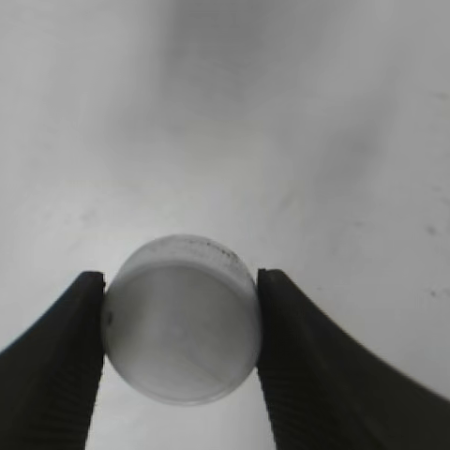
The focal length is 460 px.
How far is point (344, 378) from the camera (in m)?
0.07
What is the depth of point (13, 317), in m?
0.22
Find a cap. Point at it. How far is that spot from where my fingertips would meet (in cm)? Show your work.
Where the fingertips would meet: at (182, 304), depth: about 12.1 cm
Cap: at (182, 319), depth: about 10.5 cm
Ahead = object depth - fingertip depth = 10.5 - 12.1 = -1.6 cm
Right of the fingertips: about 0.0 cm
Down from the fingertips: about 0.0 cm
Distance = sqrt(ahead^2 + right^2 + down^2) = sqrt((-1.6)^2 + 0.0^2 + 0.0^2) = 1.6 cm
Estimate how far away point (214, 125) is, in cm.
19.7
